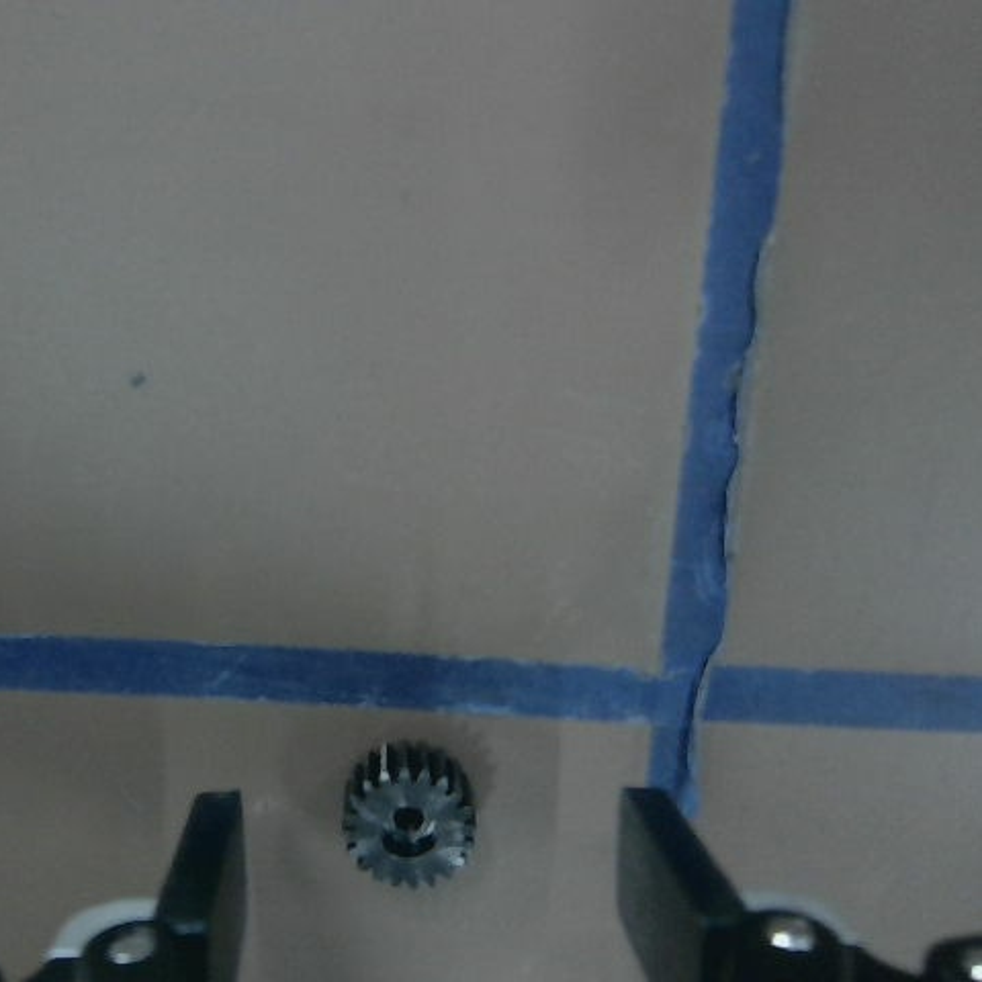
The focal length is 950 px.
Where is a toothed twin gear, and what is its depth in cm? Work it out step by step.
Location: (412, 819)
Opposite edges: (409, 743), (409, 884)
Size in the image = 884 - 743 = 141 px
True size ≈ 2.3 cm
Distance from the camera = focal length * true size / size in the image = 950 * 2.3 / 141 = 15.5 cm
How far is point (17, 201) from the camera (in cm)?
14.8
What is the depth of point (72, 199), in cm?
14.7
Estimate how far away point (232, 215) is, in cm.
14.7
